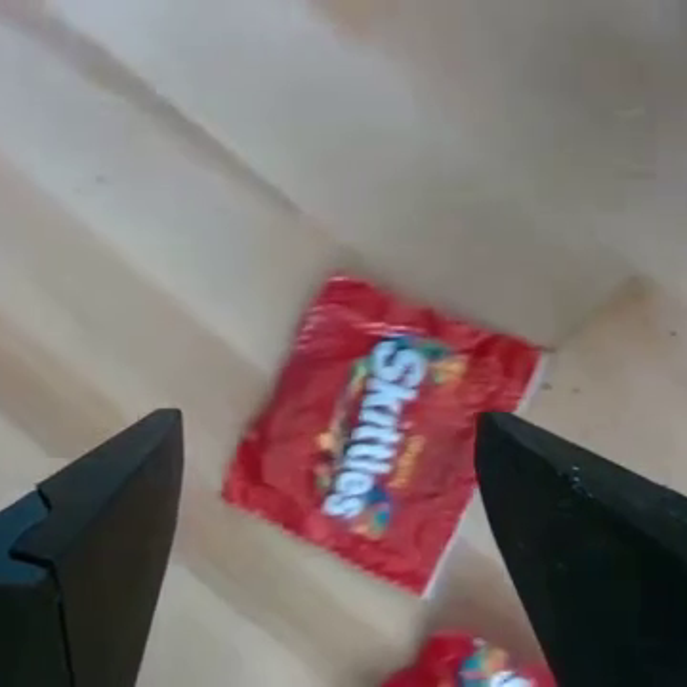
**Gripper aimed at the red packet seen at (384, 430), within 2 cm? Format: JSON**
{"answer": false}

**Would the red packet seen at (384, 430) remain out ahead of the end effector after it moves 14 cm forward? Format: JSON**
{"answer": false}

